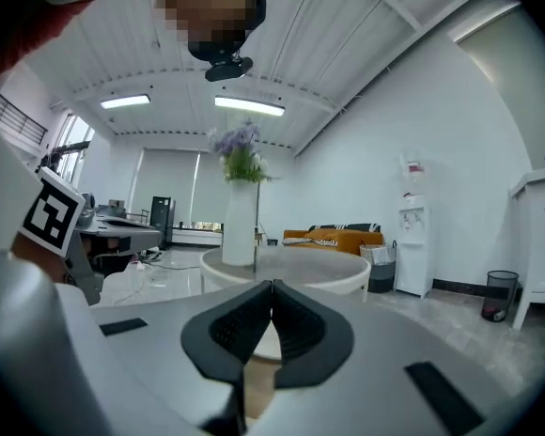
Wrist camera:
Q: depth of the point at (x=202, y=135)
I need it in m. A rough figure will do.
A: 3.2m
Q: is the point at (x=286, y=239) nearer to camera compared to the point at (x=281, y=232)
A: Yes
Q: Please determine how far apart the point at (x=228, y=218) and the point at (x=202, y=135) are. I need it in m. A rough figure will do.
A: 4.0m
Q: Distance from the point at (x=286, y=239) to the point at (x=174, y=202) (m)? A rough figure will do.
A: 2.5m
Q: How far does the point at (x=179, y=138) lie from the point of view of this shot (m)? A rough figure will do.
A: 3.1m
